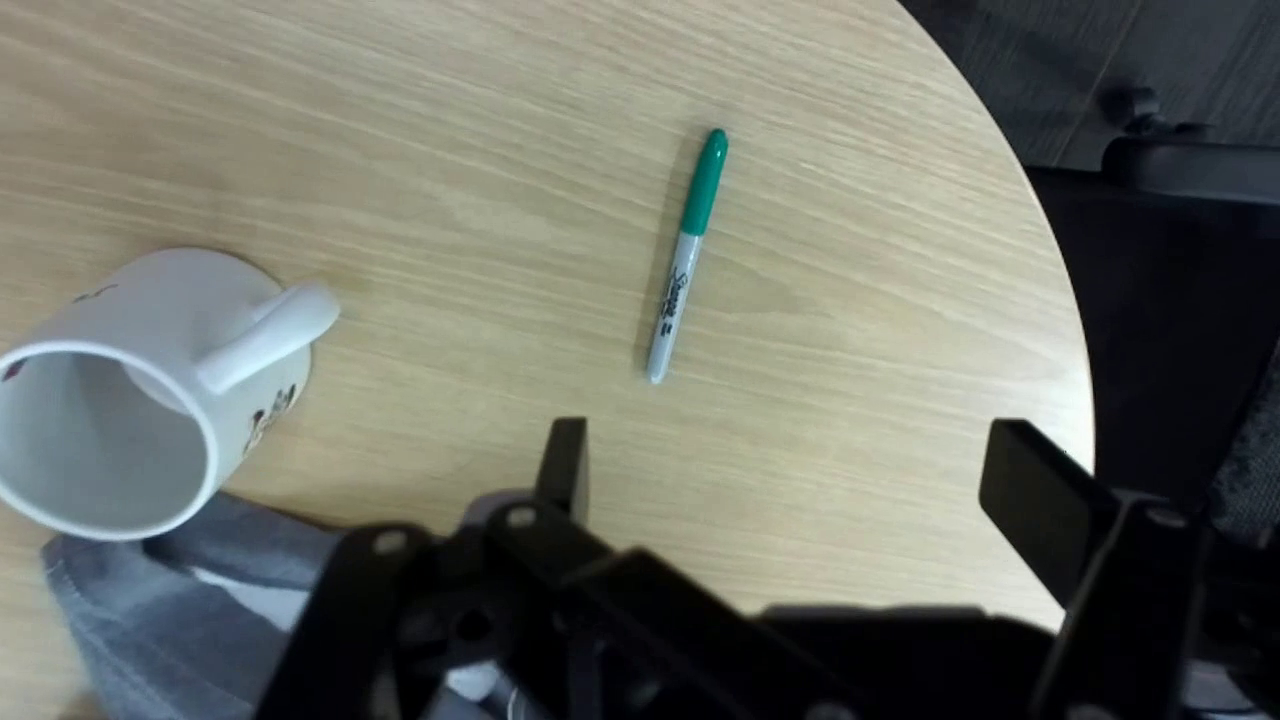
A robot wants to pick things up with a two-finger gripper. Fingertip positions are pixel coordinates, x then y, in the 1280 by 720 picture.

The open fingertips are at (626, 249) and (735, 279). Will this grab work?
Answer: Yes

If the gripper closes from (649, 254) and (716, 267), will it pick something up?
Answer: Yes

